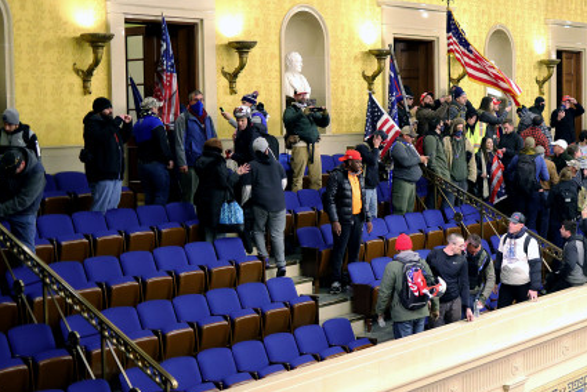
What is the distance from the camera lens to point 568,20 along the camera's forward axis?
71.8ft

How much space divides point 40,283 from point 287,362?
2240mm

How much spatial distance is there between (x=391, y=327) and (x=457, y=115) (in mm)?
3827

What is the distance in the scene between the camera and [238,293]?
10.4 m

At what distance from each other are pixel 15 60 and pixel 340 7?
5758 millimetres

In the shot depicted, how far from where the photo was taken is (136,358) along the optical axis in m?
8.28

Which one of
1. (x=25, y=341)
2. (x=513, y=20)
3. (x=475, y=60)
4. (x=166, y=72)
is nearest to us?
(x=25, y=341)

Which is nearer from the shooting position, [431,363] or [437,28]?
[431,363]

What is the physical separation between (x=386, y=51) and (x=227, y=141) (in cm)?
359

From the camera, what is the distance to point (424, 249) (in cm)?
1315

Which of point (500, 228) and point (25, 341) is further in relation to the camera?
point (500, 228)

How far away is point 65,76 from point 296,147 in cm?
295

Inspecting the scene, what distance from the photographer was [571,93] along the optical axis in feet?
73.8

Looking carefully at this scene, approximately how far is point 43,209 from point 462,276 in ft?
14.6

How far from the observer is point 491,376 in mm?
11150

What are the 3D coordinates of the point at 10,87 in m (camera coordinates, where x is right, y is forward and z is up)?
(-3.23, 12.60, 1.24)

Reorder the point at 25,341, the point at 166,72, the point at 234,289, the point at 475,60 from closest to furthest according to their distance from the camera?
the point at 25,341 → the point at 234,289 → the point at 166,72 → the point at 475,60

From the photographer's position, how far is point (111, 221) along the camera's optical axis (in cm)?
1123

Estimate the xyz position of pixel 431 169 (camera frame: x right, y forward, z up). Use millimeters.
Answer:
(1852, 14424, 362)

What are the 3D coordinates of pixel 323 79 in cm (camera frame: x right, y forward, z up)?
(47, 1658, 179)

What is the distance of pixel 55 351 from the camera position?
845 cm

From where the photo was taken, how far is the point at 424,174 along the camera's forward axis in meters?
14.5

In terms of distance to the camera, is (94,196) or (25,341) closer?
(25,341)
